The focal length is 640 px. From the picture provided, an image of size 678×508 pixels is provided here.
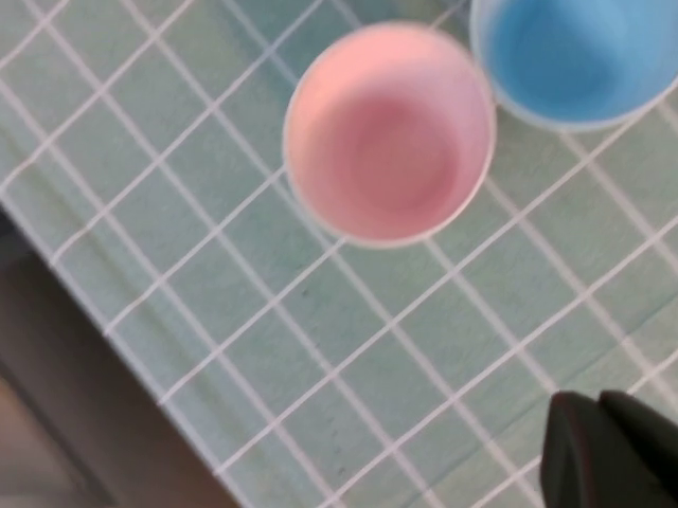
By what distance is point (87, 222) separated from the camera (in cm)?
35.7

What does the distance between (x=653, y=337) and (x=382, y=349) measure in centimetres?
13.0

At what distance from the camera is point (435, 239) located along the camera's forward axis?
0.324 m

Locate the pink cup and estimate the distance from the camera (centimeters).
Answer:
[389,131], 32.1 centimeters

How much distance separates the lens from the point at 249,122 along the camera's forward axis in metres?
0.339

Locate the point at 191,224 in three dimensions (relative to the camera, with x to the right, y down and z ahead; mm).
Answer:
(-76, -20, 347)

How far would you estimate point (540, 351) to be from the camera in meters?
0.318

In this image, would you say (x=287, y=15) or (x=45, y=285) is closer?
(x=287, y=15)

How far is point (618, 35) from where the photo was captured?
29.8 cm

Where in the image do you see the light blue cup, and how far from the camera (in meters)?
(577, 58), 0.306 meters

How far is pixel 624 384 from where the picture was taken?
312 mm

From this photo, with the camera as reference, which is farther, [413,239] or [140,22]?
[140,22]

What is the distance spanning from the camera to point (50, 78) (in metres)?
0.357

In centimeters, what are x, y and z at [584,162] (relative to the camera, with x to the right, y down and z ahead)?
(12.3, -4.9, 31.3)

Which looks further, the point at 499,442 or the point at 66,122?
the point at 66,122

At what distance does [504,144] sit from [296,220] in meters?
0.112

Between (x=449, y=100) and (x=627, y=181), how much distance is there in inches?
3.95

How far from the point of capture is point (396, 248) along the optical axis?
1.077ft

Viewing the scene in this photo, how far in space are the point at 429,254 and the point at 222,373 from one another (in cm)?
12.8
